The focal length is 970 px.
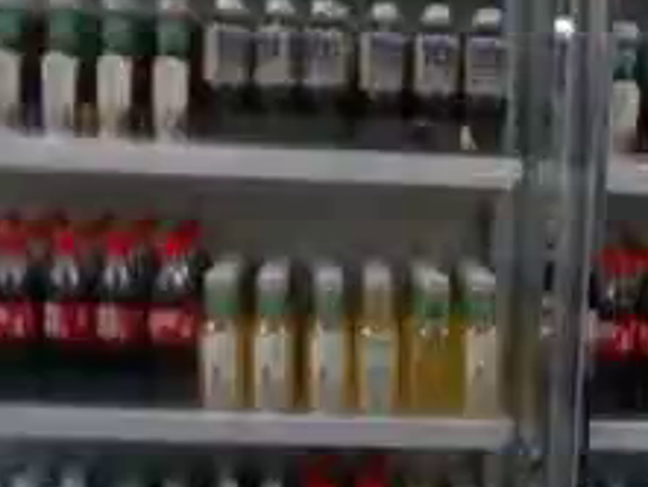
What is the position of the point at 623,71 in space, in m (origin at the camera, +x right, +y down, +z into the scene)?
(0.423, -0.239, 1.362)

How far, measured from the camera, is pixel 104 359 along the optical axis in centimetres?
134.3

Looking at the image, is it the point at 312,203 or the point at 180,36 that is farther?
the point at 312,203

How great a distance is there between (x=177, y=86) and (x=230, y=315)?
31.6 cm

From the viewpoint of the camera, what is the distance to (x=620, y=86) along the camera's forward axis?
4.417 ft

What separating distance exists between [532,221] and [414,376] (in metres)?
0.268

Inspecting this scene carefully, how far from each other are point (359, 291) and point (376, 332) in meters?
0.071

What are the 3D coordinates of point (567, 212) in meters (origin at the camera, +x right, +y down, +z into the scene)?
(0.310, -0.038, 1.217)

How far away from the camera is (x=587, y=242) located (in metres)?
1.219

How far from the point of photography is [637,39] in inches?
53.75

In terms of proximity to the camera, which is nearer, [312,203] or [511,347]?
[511,347]

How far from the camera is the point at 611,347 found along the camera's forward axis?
1.325 metres

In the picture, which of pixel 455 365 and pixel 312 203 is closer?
pixel 455 365

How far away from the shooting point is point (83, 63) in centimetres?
136.3

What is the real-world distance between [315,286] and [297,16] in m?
0.368

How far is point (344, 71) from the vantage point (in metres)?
1.363

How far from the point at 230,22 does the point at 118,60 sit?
0.518ft

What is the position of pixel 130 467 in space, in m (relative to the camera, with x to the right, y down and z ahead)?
(-0.299, 0.352, 1.511)

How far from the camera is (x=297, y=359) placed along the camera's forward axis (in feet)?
4.415

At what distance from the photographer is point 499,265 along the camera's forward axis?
1.522m

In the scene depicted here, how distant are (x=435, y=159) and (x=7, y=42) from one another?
1.940 feet
